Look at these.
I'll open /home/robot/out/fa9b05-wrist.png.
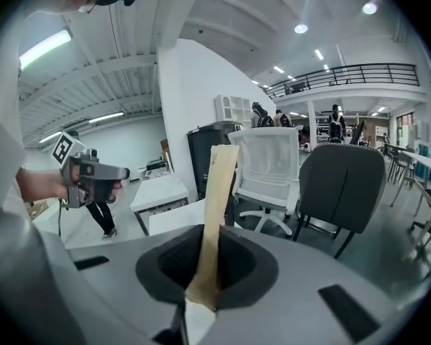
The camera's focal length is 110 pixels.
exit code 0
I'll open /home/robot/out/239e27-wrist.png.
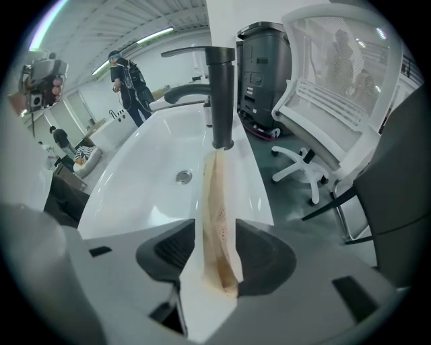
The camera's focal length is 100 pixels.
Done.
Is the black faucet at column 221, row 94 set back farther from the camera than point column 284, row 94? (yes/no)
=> No
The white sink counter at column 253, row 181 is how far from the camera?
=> About 0.16 m
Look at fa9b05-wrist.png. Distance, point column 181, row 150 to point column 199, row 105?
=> About 1.39 m
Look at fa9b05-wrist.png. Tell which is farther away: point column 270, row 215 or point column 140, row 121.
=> Point column 140, row 121
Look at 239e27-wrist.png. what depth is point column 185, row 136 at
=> About 0.45 m
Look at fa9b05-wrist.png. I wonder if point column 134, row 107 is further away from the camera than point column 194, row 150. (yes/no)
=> Yes
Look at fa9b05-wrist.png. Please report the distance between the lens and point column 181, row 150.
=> About 1.40 m
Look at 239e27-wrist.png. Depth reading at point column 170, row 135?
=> About 0.43 m
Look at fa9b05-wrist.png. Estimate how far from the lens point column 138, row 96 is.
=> About 2.38 m
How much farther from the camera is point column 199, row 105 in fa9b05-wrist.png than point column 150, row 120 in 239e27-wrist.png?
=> 1.76 m
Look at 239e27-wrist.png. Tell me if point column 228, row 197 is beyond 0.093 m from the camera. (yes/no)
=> Yes
